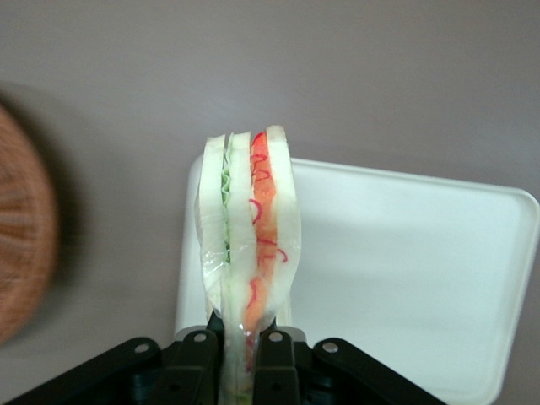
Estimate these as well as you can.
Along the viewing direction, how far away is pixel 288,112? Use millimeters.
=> That's 340 millimeters.
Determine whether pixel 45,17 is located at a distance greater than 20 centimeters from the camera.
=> Yep
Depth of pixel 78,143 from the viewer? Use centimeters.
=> Approximately 33.5 centimeters.
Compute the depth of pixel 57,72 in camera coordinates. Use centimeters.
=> The camera is 32.6 centimeters from pixel 57,72.
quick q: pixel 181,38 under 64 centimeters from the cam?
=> Yep
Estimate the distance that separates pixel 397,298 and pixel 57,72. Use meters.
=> They're about 0.431 meters apart.
